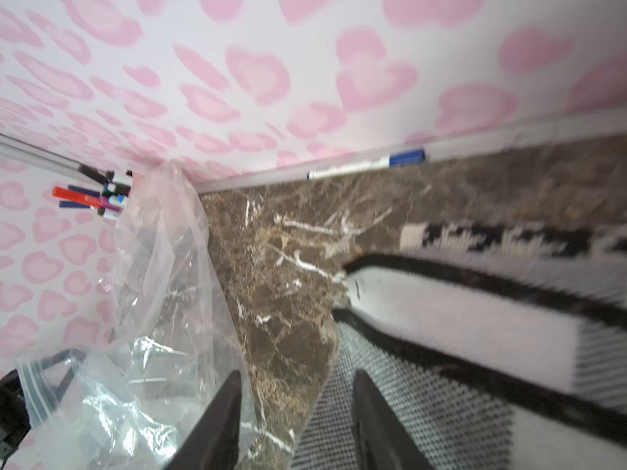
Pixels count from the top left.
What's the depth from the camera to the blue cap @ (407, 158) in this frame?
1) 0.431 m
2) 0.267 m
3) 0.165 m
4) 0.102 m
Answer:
2) 0.267 m
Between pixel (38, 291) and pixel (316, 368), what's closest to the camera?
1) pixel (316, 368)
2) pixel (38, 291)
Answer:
1) pixel (316, 368)
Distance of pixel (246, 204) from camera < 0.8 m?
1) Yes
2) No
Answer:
1) Yes
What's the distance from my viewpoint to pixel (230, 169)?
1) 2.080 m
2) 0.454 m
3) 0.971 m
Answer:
2) 0.454 m
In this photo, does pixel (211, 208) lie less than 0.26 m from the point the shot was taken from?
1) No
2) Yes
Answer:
1) No
